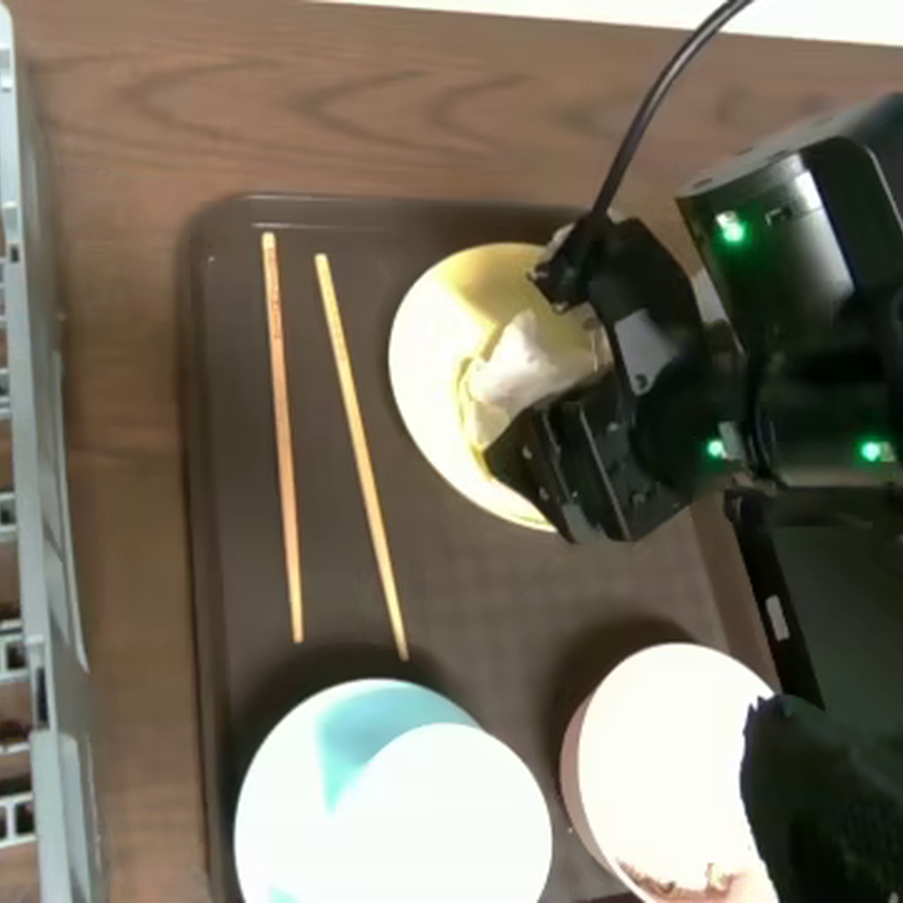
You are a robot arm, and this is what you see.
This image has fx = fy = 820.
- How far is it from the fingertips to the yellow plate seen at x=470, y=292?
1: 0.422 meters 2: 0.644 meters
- 1
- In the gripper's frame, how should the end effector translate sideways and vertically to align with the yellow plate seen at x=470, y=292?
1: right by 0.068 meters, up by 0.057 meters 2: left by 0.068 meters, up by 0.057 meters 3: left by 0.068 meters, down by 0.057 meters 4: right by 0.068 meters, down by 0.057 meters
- 4
